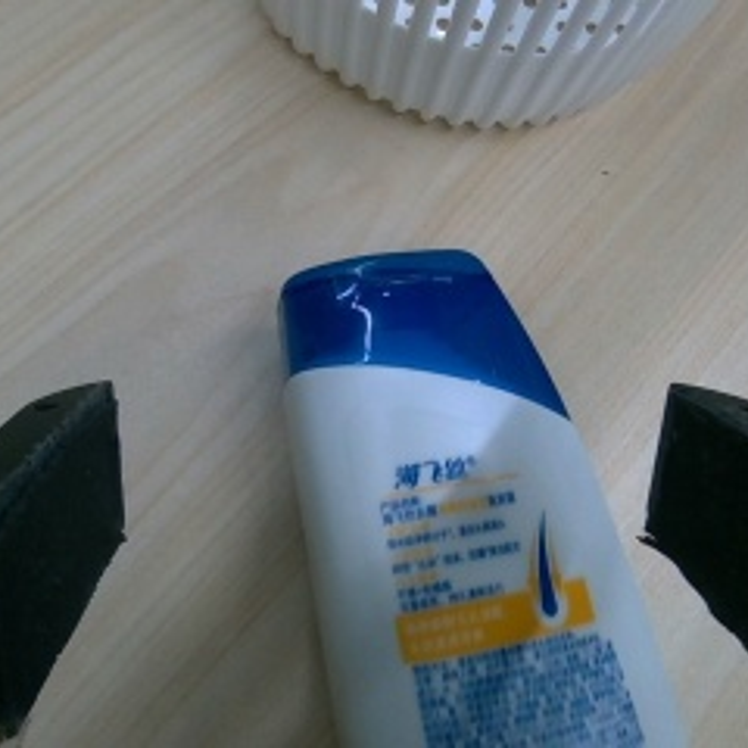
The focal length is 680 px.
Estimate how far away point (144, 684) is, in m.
0.134
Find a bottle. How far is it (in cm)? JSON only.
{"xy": [478, 528], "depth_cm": 11.2}
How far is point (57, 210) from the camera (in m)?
0.161
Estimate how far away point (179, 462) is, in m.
0.147
